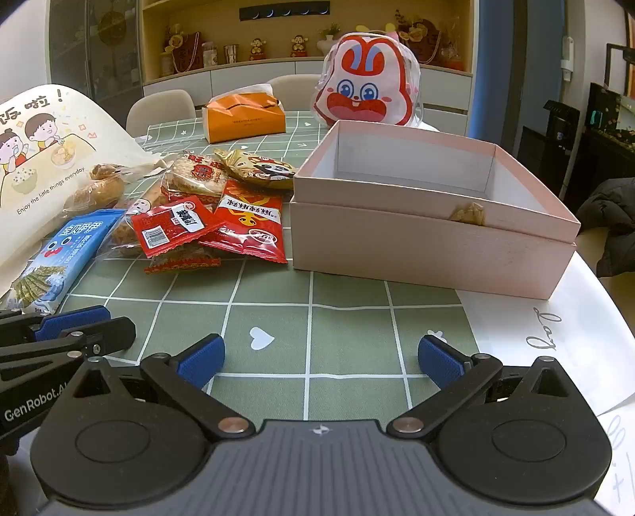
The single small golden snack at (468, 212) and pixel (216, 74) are one hundred forty-six centimetres apart.
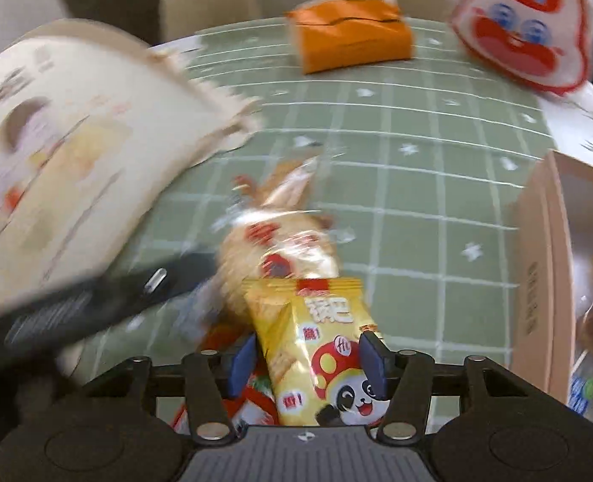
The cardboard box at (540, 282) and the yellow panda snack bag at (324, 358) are fourteen centimetres apart.
